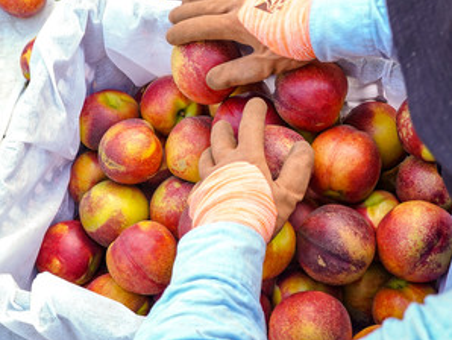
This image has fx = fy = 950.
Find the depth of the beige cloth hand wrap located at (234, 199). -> It's about 1032 millimeters away.
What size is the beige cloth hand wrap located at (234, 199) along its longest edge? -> About 93 millimeters, I think.
